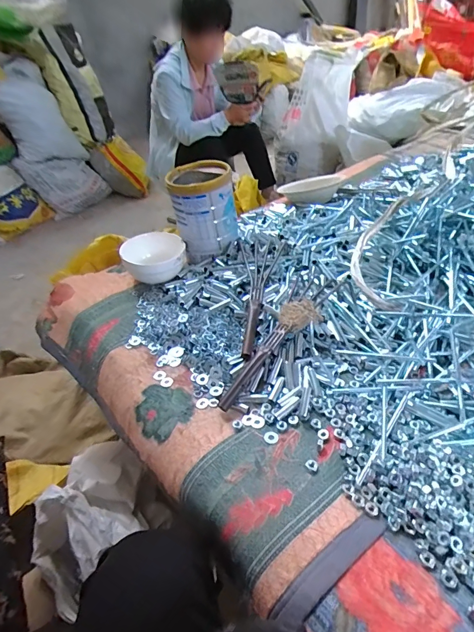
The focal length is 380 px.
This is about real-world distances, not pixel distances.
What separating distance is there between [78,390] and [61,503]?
1.488 feet

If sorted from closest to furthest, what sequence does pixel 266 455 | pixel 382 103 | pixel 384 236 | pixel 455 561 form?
pixel 455 561
pixel 266 455
pixel 384 236
pixel 382 103

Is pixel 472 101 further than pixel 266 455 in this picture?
Yes

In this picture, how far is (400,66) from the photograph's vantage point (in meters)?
1.85

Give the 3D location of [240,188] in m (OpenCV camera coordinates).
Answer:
(0.015, -0.512, 1.523)

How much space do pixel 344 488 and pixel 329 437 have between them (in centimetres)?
6.5

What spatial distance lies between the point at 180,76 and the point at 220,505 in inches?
67.87

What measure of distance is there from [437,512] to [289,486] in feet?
0.51

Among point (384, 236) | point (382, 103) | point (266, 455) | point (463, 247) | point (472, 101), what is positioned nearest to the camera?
point (266, 455)

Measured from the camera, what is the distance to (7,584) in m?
0.56

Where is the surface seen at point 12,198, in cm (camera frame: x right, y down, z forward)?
(-122.3, -63.9, 206.5)

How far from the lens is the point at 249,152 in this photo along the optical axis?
185.4 cm

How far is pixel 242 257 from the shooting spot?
0.75 meters

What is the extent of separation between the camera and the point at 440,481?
1.374 ft

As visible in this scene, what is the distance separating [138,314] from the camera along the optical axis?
2.311ft

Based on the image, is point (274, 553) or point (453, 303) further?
point (453, 303)

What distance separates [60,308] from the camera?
0.75 metres

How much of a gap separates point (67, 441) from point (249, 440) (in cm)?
75.0

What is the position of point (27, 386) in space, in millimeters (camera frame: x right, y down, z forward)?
(-607, 204, 1100)

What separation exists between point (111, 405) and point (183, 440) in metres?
0.18

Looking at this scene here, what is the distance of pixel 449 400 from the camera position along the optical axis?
50.0 centimetres

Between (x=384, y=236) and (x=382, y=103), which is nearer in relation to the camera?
(x=384, y=236)

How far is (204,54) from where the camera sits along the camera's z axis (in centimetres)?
164.1
